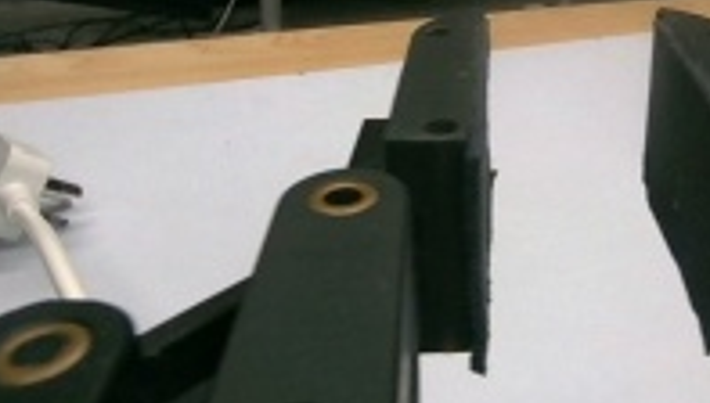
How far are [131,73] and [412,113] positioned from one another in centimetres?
45.8

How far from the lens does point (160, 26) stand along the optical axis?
2100mm

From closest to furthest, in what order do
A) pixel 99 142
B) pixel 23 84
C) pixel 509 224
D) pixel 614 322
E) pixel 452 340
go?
pixel 452 340
pixel 614 322
pixel 509 224
pixel 99 142
pixel 23 84

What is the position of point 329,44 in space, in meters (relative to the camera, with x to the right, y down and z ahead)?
(-0.016, -0.108, 0.544)

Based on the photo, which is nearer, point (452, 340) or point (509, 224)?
point (452, 340)

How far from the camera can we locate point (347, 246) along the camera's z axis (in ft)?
0.23

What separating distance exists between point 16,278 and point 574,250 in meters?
0.22

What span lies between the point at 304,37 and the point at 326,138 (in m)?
0.16

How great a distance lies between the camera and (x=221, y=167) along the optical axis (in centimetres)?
39.8

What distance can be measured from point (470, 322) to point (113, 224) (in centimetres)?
29.9

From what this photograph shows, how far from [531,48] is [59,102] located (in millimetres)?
284

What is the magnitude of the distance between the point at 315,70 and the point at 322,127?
9.5 cm

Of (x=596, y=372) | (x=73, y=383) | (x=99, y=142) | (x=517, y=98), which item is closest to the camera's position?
(x=73, y=383)

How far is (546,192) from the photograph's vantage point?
1.233 feet

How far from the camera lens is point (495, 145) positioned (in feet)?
1.35

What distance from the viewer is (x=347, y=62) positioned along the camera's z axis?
52.1 cm

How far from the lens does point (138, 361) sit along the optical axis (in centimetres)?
6.8

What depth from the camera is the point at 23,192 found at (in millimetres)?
333

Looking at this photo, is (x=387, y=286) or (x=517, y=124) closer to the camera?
(x=387, y=286)

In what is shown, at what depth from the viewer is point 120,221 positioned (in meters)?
0.37

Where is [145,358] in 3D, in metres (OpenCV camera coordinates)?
(-0.016, 0.012, 0.070)

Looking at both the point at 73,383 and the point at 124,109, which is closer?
the point at 73,383

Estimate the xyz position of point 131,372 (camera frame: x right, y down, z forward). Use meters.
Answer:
(-0.017, 0.013, 0.067)
